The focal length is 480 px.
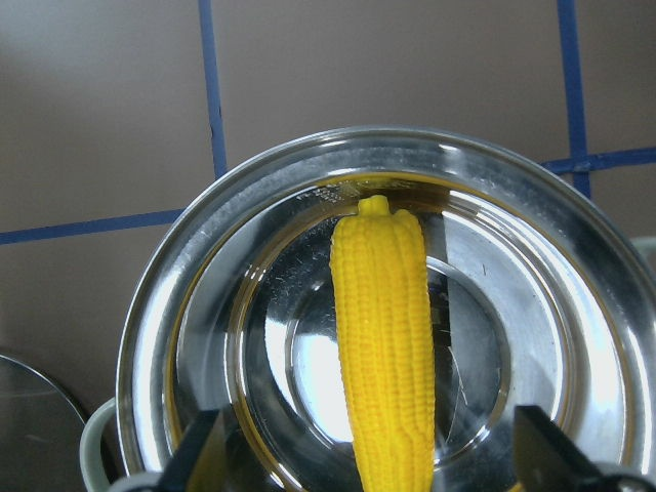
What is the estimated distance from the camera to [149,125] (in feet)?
1.185

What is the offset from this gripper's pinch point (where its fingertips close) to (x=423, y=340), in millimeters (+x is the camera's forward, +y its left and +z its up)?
(70, -33, 13)

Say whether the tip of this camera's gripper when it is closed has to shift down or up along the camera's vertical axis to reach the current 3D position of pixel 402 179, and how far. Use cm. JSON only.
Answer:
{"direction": "up", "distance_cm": 8.7}

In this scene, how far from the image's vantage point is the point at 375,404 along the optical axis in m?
0.232

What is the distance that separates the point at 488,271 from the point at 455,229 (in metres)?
0.031

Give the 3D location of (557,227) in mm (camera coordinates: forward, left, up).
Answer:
(182, -87, 8)

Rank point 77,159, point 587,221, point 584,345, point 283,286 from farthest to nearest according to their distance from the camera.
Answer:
1. point 77,159
2. point 283,286
3. point 584,345
4. point 587,221

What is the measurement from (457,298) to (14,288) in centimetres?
35.5

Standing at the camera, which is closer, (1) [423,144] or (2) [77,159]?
(1) [423,144]

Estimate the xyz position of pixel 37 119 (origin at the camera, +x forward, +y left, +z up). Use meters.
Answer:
(0.383, 0.236, 0.104)

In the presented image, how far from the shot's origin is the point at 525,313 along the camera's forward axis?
0.248 meters

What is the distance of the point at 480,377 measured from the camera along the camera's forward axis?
0.898 ft

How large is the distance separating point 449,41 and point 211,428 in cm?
28.4

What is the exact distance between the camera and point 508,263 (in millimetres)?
243

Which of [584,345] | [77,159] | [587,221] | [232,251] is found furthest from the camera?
[77,159]

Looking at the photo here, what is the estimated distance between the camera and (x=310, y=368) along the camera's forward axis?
0.305 meters

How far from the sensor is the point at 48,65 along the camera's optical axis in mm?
380

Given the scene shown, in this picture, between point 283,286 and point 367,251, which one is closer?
point 367,251

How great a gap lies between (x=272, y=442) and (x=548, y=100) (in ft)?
0.897

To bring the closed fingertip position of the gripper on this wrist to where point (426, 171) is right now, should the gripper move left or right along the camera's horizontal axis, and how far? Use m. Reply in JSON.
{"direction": "right", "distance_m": 0.028}

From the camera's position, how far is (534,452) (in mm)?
130

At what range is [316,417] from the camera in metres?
0.302

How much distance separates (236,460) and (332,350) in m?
0.086

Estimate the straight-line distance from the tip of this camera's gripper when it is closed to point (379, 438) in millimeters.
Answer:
83

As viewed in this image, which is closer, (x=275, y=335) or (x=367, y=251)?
(x=367, y=251)

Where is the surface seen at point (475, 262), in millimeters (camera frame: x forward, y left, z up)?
(260, -80, -8)

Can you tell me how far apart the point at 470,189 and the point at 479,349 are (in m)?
0.118
